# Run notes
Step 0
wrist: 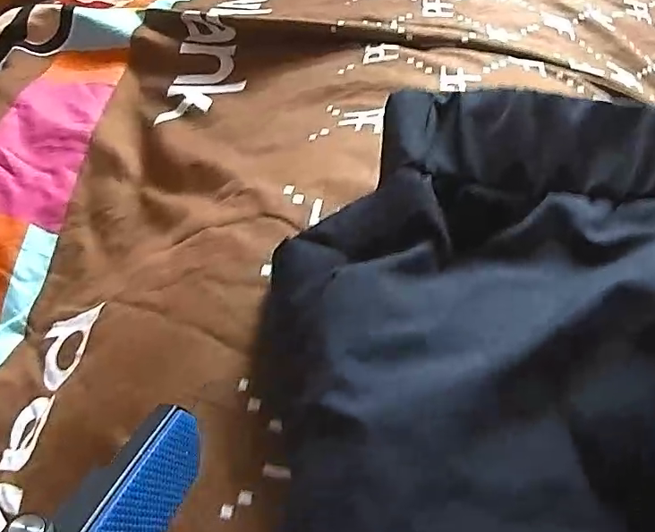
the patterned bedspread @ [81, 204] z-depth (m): 0.370
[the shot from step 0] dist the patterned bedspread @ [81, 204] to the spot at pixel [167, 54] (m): 0.162
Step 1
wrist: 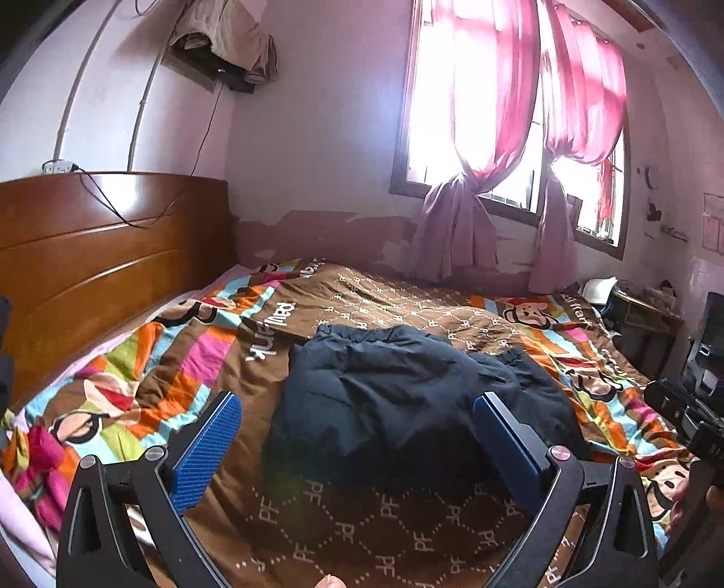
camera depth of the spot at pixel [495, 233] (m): 1.295
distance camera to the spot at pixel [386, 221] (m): 1.349
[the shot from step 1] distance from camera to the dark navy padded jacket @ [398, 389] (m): 0.369
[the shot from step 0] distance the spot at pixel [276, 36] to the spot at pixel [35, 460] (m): 0.354
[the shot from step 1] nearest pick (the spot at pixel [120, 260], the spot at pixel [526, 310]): spot at pixel [120, 260]
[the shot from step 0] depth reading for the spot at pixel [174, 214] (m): 0.305
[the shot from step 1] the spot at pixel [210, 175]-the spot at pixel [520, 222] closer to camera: spot at pixel [210, 175]
